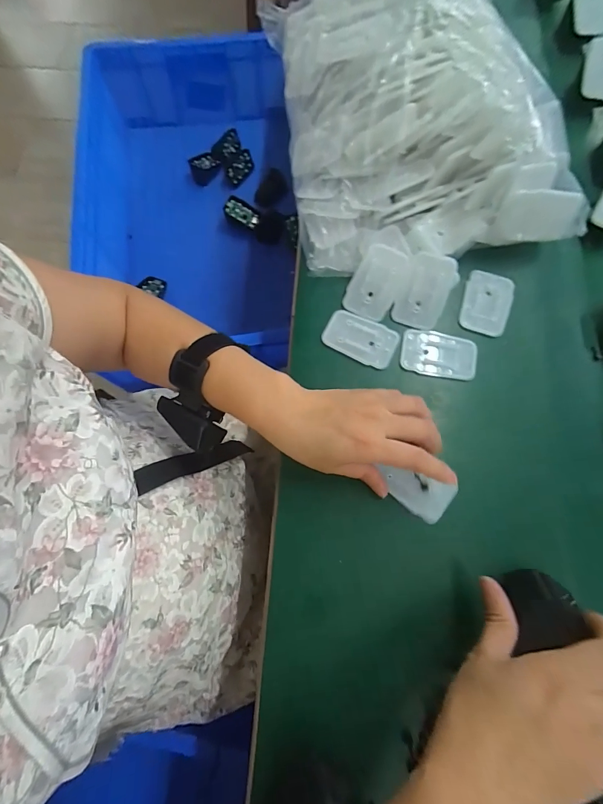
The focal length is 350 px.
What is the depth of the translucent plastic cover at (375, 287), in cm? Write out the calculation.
Edges: (393, 248), (359, 316)
True size ≈ 7.5 cm
Apparent size = √((393 - 359)² + (316 - 248)²) = 76 px
Distance = focal length × true size / apparent size = 350 × 7.5 / 76 = 34.5 cm
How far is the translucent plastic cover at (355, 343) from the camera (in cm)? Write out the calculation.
Edges: (327, 323), (394, 354)
True size ≈ 7.2 cm
Apparent size = √((394 - 327)² + (354 - 323)²) = 74 px
Distance = focal length × true size / apparent size = 350 × 7.2 / 74 = 34.1 cm
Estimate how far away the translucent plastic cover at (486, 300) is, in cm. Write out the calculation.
Edges: (494, 274), (478, 334)
True size ≈ 6.2 cm
Apparent size = √((494 - 478)² + (334 - 274)²) = 62 px
Distance = focal length × true size / apparent size = 350 × 6.2 / 62 = 35.0 cm
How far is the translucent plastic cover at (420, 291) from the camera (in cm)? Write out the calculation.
Edges: (441, 256), (411, 328)
True size ≈ 7.5 cm
Apparent size = √((441 - 411)² + (328 - 256)²) = 78 px
Distance = focal length × true size / apparent size = 350 × 7.5 / 78 = 33.7 cm
